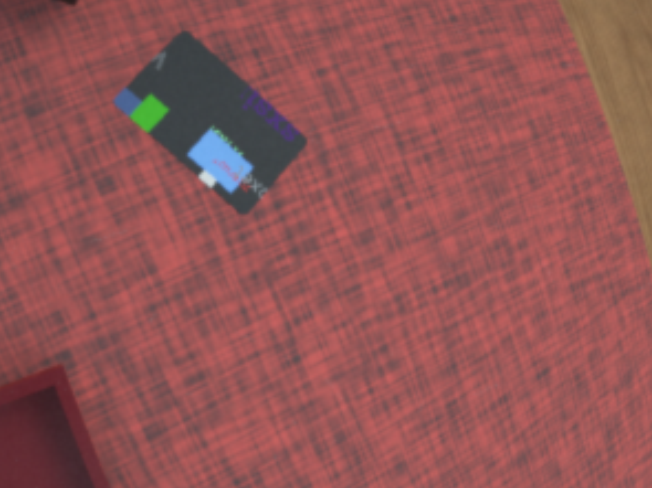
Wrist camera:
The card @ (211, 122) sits 13 inches from the camera.
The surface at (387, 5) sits 15 inches from the camera.
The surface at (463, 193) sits 15 inches from the camera.
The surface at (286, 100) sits 13 inches from the camera.
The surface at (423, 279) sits 14 inches from the camera.
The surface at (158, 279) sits 12 inches from the camera.
